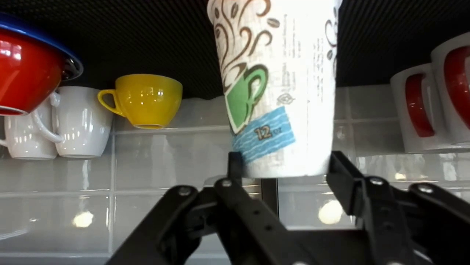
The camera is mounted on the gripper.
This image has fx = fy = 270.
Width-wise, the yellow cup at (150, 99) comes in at 7.3 centimeters.
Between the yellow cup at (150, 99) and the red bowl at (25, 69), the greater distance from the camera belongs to the yellow cup.
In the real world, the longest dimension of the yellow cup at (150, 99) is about 11.3 centimeters.
